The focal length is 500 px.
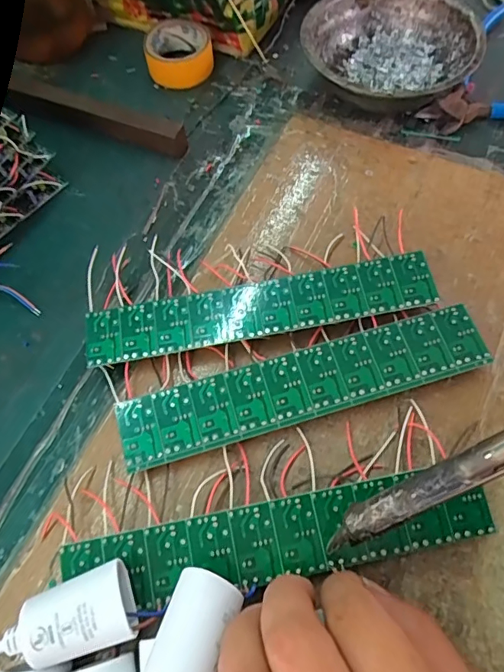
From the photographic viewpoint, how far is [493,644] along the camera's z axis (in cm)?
22.5

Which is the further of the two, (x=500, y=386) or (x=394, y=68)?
(x=394, y=68)

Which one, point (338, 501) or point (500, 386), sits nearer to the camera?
point (338, 501)

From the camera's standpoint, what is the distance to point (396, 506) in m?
0.20

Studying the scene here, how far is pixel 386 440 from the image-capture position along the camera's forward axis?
0.27 m

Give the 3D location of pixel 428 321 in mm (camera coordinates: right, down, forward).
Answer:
(101, -8, 283)

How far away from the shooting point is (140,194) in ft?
1.17

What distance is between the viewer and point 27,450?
0.922 ft

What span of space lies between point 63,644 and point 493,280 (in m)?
0.30

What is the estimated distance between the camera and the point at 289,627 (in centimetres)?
17.1

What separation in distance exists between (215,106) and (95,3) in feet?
0.53

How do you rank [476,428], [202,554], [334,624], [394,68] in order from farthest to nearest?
[394,68], [476,428], [202,554], [334,624]

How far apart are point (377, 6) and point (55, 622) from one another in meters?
0.46

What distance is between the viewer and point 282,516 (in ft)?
0.78

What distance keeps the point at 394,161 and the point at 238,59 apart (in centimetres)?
16.7

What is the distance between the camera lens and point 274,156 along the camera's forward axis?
360 mm

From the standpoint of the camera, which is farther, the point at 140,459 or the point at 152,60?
the point at 152,60

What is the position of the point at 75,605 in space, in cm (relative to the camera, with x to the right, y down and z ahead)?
(-7.4, 11.2, 20.7)

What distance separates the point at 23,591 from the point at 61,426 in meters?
0.08

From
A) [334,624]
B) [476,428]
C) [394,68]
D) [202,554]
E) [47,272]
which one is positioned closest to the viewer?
[334,624]

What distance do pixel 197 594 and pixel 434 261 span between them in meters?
0.24

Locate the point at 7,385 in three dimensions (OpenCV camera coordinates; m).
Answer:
(-0.147, 0.030, 0.298)

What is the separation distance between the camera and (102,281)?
1.068ft
